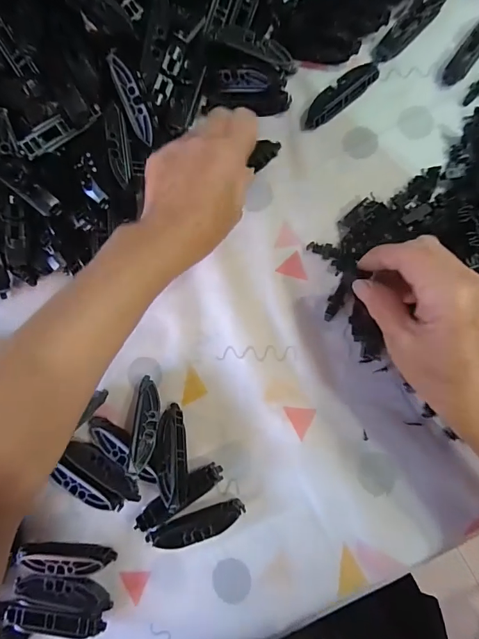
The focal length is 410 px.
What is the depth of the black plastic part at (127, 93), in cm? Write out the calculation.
Opposite edges: (114, 50), (151, 147)
Real size ≈ 9.0 cm
Apparent size = √((151 − 114)² + (147 − 50)²) = 104 px
Distance = focal length × real size ÷ apparent size = 410 × 9.0 ÷ 104 = 35.5 cm
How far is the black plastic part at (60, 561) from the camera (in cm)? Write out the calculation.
Opposite edges: (15, 555), (116, 560)
Real size ≈ 8.3 cm
Apparent size = √((116 − 15)² + (560 − 555)²) = 101 px
Distance = focal length × real size ÷ apparent size = 410 × 8.3 ÷ 101 = 33.7 cm
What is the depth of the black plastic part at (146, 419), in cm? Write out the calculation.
Opposite edges: (150, 377), (136, 477)
Real size ≈ 8.3 cm
Apparent size = √((150 − 136)² + (477 − 377)²) = 101 px
Distance = focal length × real size ÷ apparent size = 410 × 8.3 ÷ 101 = 33.7 cm
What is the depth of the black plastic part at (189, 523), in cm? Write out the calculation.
Opposite edges: (146, 542), (244, 507)
Real size ≈ 8.4 cm
Apparent size = √((244 − 146)² + (542 − 507)²) = 104 px
Distance = focal length × real size ÷ apparent size = 410 × 8.4 ÷ 104 = 33.1 cm
